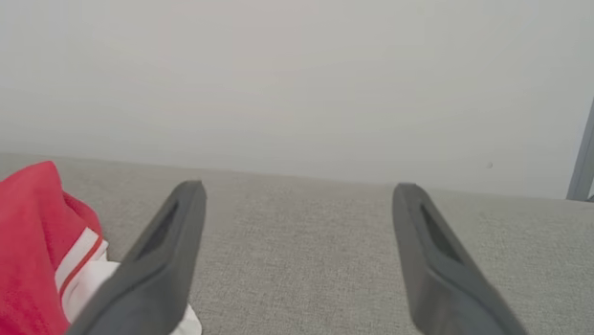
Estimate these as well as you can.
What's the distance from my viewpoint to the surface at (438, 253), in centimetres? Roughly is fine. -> 9 cm
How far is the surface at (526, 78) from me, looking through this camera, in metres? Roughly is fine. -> 0.54 m
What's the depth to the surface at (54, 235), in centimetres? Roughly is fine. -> 28 cm
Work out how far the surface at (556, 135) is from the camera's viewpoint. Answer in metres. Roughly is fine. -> 0.57 m
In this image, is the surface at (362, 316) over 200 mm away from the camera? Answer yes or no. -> yes
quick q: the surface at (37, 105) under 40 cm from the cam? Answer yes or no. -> no
